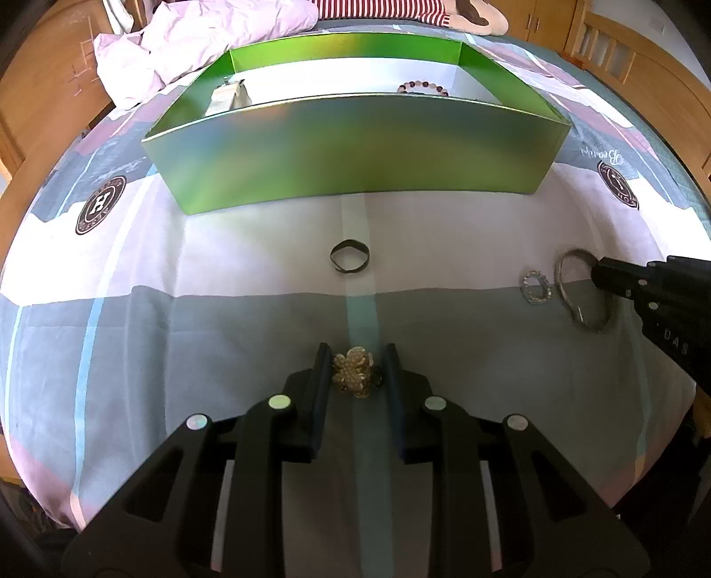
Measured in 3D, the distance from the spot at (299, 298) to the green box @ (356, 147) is 8.9 centimetres.
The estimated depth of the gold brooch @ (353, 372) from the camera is 11.5 centimetres.
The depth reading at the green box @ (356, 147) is 14.0 centimetres.
